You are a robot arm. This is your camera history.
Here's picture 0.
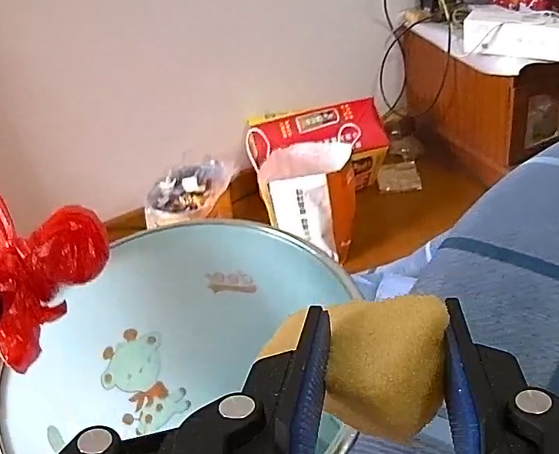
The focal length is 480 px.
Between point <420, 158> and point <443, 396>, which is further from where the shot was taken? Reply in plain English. The more distant is point <420, 158>.
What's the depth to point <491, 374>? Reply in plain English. It's 8.1 cm away.
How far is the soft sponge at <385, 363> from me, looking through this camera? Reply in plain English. 9.8 cm or so.
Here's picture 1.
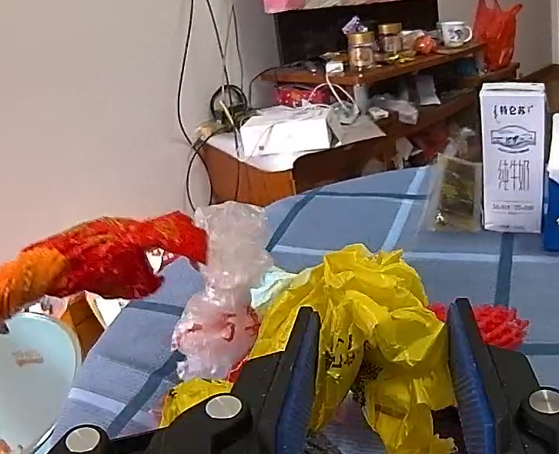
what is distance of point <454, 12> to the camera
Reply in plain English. Point <454, 12> sits about 235.5 cm away.
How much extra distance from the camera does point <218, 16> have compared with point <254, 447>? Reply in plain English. I'd say 143.8 cm.
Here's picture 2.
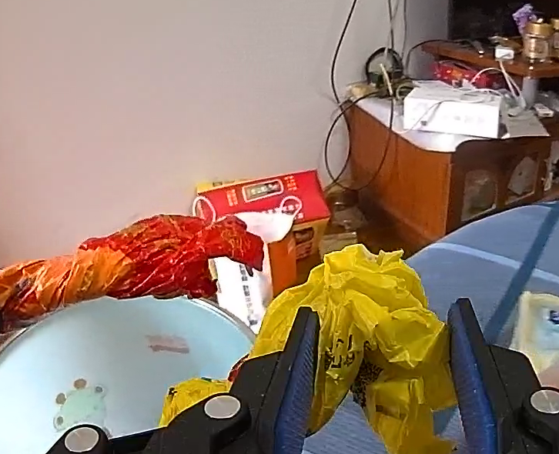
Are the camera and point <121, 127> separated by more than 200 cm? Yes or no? no
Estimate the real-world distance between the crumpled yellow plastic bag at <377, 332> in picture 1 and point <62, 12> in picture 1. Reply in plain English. approx 145.2 cm
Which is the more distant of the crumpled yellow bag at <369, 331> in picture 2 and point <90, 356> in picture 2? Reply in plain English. Probably point <90, 356> in picture 2.
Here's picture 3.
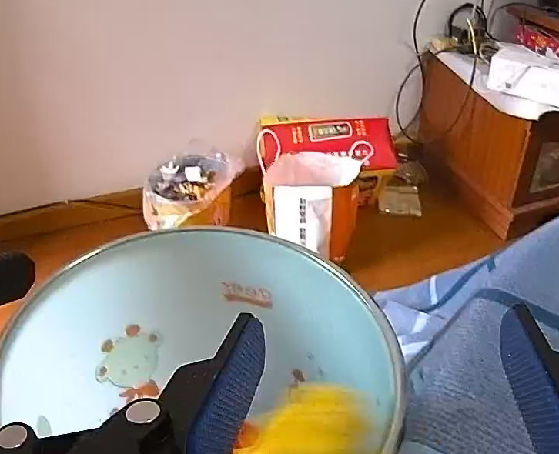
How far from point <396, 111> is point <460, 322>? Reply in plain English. The distance is about 130.0 cm.
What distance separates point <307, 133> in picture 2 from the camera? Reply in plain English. Roughly 148.2 cm.
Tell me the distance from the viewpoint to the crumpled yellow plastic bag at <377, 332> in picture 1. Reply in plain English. Depth: 10.6 cm.
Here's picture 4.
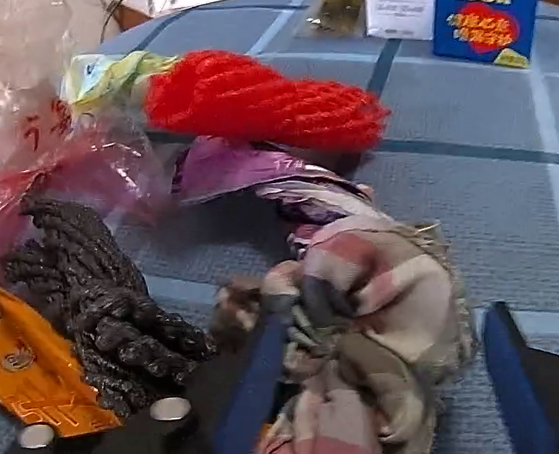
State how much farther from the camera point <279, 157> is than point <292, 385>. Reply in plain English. 6.8 cm, approximately.
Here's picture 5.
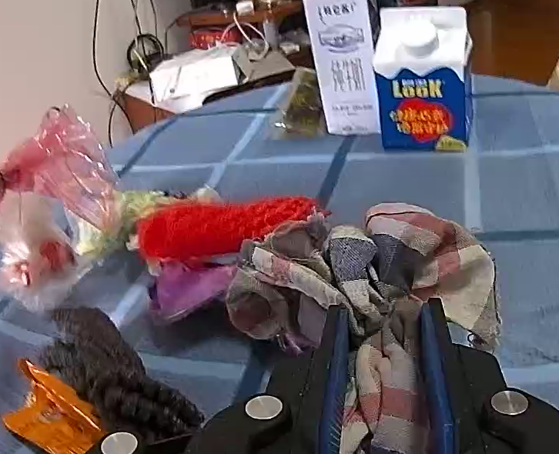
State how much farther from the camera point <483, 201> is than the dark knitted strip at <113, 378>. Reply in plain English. 10.7 cm.
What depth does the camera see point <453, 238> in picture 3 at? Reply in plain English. About 122.5 cm from the camera.
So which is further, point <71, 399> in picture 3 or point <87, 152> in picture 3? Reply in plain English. Farther: point <87, 152> in picture 3
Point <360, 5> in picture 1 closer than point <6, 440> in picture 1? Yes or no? no
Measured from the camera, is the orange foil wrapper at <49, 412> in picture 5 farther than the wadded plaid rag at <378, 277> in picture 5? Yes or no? yes
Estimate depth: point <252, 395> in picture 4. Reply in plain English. Estimated at 8.9 cm.
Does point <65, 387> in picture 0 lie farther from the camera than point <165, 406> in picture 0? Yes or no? no
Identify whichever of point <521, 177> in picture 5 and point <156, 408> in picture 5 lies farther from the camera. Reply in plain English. Point <521, 177> in picture 5, I'd say.
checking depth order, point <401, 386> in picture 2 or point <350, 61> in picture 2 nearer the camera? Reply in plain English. That would be point <401, 386> in picture 2.
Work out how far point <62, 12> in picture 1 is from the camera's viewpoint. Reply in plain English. Roughly 121.1 cm.
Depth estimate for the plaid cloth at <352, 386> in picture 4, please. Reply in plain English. The camera is 11.1 cm from the plaid cloth at <352, 386> in picture 4.
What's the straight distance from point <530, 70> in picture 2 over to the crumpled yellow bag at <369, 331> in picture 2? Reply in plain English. Somewhere around 131.0 cm.
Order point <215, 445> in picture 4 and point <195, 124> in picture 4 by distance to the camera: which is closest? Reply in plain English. The closer one is point <215, 445> in picture 4.
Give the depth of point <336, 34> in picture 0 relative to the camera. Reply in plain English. 129.2 cm or so.
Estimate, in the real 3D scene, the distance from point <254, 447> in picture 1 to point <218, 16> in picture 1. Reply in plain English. Somewhere around 163.5 cm.
